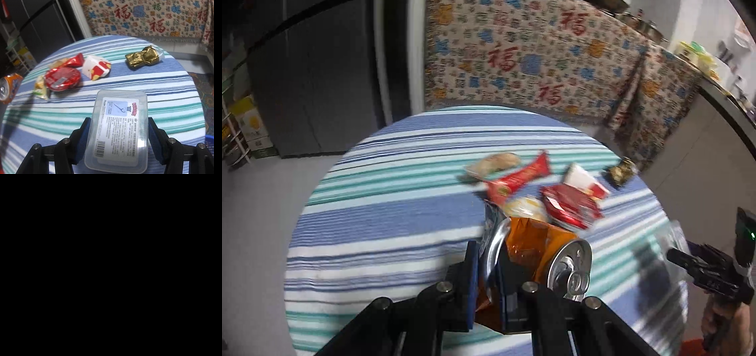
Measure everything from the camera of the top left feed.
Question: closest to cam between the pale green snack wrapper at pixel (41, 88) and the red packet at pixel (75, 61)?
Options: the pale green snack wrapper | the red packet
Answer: the pale green snack wrapper

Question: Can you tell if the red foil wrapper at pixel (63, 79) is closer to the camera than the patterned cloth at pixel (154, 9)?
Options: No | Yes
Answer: Yes

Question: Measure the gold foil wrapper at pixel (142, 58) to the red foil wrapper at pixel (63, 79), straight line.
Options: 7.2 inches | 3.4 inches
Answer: 7.2 inches

